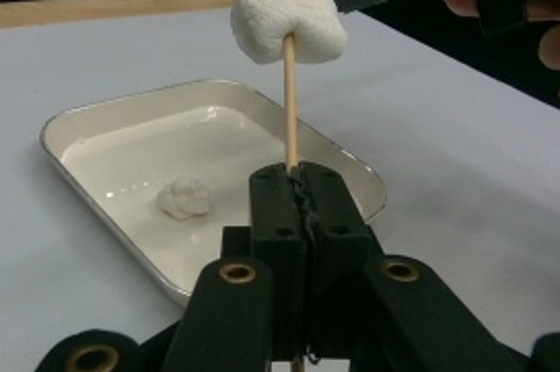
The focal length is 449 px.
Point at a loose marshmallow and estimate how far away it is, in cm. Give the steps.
Location: (184, 195)
Edges: (157, 201), (208, 195)
Apparent size = √((208 − 157)² + (201 − 195)²) = 51 px
Real size ≈ 2.6 cm
Depth = focal length × real size ÷ apparent size = 449 × 2.6 ÷ 51 = 22.9 cm
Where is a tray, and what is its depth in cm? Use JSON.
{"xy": [122, 112], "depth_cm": 26.9}
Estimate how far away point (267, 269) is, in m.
0.071
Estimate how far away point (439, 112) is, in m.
0.403
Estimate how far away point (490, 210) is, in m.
0.300
